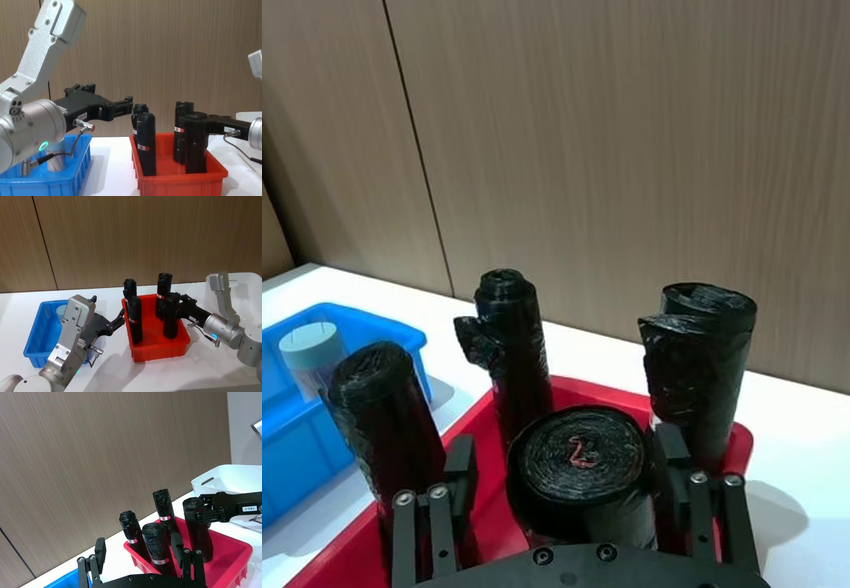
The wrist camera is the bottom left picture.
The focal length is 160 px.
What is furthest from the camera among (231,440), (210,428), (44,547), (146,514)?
(231,440)

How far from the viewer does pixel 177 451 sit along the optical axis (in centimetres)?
67.8

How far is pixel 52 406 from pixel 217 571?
0.595 m

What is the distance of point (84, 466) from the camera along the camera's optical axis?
0.521 m

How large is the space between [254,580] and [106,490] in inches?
17.85

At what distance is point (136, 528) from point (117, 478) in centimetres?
23.9

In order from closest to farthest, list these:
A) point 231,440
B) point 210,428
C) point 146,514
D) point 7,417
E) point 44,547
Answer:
point 7,417, point 44,547, point 146,514, point 210,428, point 231,440

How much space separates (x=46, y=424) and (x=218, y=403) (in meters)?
0.722

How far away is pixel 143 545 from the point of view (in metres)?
0.412

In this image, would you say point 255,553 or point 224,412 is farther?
point 224,412

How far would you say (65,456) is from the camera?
1.605ft

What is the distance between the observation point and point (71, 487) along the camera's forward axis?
514 mm

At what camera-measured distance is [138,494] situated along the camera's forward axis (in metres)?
0.632

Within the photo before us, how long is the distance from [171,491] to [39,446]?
0.522m

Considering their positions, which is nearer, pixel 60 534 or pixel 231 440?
pixel 60 534

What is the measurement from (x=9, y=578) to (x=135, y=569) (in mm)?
380

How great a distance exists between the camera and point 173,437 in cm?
65.6

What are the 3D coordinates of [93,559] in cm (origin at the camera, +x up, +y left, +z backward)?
(-7.2, 3.8, -16.0)

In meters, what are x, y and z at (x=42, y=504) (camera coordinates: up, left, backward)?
(-0.052, 0.271, -0.485)

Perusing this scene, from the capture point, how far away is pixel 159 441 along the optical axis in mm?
628

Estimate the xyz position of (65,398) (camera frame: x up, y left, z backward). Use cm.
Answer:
(25.6, 19.0, -46.1)

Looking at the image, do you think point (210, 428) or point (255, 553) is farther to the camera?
point (210, 428)

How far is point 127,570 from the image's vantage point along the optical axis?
0.442 meters
